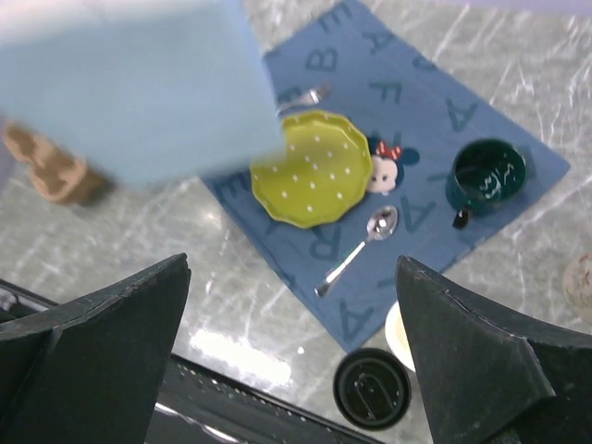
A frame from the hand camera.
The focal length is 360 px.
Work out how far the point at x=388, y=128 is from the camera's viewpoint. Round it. 59 cm.
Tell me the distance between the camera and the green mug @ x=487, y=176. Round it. 52 cm.
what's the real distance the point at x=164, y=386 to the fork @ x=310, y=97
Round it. 53 cm.
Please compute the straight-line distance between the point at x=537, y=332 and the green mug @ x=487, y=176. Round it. 50 cm.
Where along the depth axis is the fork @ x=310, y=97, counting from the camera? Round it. 63 cm.
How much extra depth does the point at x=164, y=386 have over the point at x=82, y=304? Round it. 46 cm.
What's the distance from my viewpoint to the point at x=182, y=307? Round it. 14 cm.
